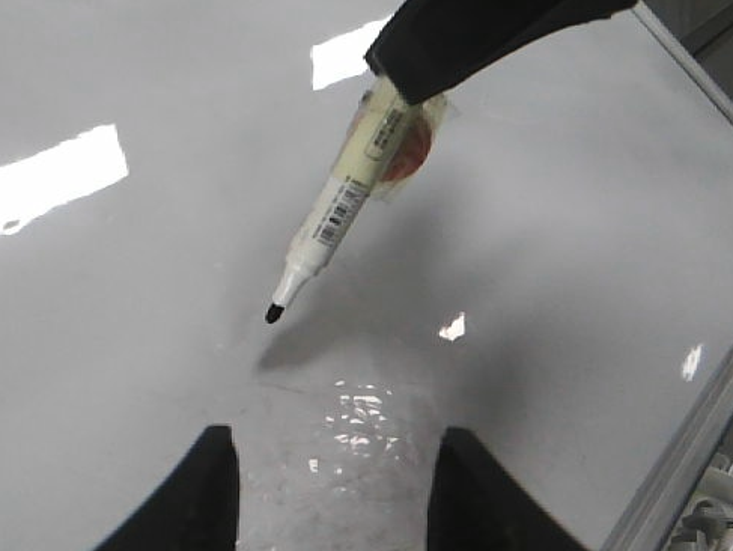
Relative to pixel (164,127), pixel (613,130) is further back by 18.4 centimeters.
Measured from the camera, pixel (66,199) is 26.2 centimeters away.
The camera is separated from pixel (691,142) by 53.0 centimeters.
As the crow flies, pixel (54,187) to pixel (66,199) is 0.6 centimeters.
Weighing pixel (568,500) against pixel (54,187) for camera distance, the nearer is pixel (54,187).
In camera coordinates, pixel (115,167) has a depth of 27.8 centimeters.
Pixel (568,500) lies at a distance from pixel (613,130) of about 26.0 centimeters.
